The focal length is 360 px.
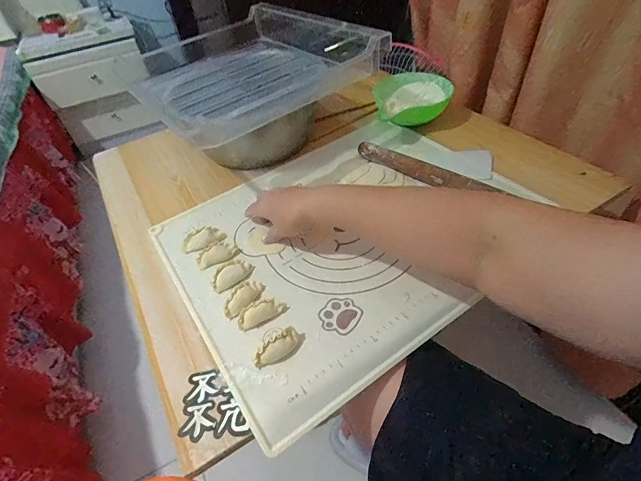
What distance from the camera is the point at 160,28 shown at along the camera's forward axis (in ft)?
6.590

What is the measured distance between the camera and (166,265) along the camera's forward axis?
1.722 ft

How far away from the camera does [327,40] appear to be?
0.666 m

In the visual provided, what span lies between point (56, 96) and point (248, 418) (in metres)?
1.783

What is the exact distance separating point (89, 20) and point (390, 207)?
195.0cm

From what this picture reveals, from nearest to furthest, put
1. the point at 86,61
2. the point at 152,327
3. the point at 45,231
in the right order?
the point at 152,327
the point at 45,231
the point at 86,61

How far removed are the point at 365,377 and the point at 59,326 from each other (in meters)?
0.856

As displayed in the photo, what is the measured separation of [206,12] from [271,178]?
35.32 inches

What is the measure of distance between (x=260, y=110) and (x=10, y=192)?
0.870 m

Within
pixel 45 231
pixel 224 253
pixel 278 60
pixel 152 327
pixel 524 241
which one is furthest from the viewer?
pixel 45 231

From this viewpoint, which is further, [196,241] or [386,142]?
[386,142]

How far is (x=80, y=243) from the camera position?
118.7cm

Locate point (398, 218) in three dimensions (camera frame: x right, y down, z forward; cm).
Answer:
(7.8, -2.2, 36.8)

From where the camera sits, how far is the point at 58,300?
937 millimetres

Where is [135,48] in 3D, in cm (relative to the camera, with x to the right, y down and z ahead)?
(-80.6, -83.5, 158.2)

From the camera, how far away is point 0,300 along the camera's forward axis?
0.740 m

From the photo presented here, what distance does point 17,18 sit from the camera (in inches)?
60.98

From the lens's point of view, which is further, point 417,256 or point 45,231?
point 45,231

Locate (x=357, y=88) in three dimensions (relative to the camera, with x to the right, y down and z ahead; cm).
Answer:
(8.3, -34.1, 82.4)

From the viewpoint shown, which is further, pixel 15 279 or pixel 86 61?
pixel 86 61

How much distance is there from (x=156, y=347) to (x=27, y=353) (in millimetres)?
542

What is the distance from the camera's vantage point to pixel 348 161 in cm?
64.2

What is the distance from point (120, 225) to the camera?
605 millimetres
